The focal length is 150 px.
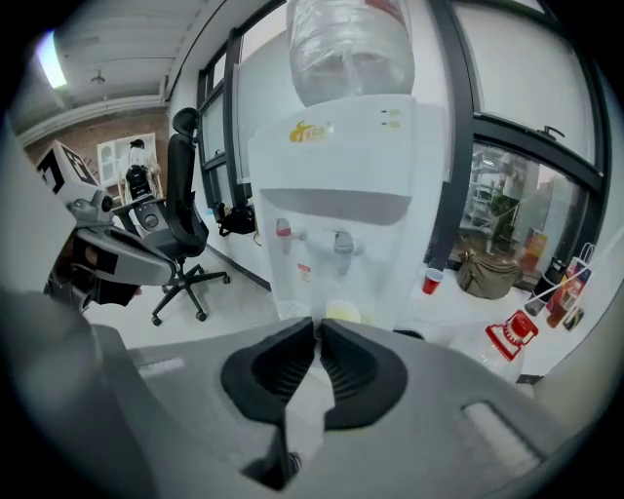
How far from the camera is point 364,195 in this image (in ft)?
0.587

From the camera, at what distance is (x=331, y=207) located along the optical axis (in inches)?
8.56

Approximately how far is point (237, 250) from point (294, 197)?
1.096m

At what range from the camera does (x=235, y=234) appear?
108.4cm

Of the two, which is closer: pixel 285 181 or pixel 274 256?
pixel 285 181

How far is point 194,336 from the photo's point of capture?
68.4 cm

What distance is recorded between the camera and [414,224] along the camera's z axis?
139 millimetres

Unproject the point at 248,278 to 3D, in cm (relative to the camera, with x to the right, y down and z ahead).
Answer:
(-56.2, 26.7, 119.0)

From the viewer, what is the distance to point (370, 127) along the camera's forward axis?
12.1 centimetres

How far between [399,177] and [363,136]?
0.186ft

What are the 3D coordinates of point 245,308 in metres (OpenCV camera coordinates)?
(-0.467, 0.418, 0.911)

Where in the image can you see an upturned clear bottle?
(351, 50)

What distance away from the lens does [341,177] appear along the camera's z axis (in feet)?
0.527

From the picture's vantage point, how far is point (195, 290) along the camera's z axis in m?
1.035

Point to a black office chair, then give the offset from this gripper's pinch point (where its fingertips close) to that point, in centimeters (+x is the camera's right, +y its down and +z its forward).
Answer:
[186,225], offset (-76.9, -18.5, 62.8)

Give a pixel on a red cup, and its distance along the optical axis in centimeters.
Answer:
(429, 284), 45.3 centimeters

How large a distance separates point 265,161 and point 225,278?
1.198 meters

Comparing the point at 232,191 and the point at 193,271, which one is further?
the point at 232,191

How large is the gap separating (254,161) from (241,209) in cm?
101.2

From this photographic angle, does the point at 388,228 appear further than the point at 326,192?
No
